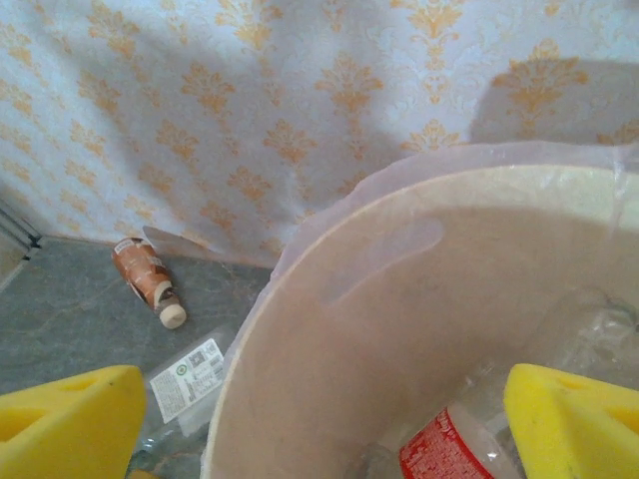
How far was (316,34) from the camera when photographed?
0.30 meters

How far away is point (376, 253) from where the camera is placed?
8.56 inches

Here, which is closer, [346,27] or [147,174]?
[346,27]

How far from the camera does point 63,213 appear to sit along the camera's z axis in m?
0.68

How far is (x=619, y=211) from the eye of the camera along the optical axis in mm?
199

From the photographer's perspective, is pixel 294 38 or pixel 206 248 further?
pixel 206 248

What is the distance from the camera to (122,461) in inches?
3.31

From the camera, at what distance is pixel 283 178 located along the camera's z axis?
0.44 m

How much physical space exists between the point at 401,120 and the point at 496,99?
0.251ft

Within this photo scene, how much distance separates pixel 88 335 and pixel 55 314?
9.0 centimetres

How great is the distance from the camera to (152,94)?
40.2cm

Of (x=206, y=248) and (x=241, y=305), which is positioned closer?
(x=241, y=305)

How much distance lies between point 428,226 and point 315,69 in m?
0.18

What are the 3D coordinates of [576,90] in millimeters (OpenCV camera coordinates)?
(180, -104, 275)

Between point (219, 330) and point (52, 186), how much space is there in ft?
1.28

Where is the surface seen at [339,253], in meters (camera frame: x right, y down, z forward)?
(0.008, 0.009, 0.202)

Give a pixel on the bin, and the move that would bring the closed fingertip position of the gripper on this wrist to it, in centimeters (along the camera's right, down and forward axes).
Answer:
(300, 329), offset (-1.2, 1.2, 10.6)

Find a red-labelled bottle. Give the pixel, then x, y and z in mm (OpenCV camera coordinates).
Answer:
(455, 448), at (78, 125, 228)

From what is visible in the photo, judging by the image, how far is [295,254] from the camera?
200 millimetres
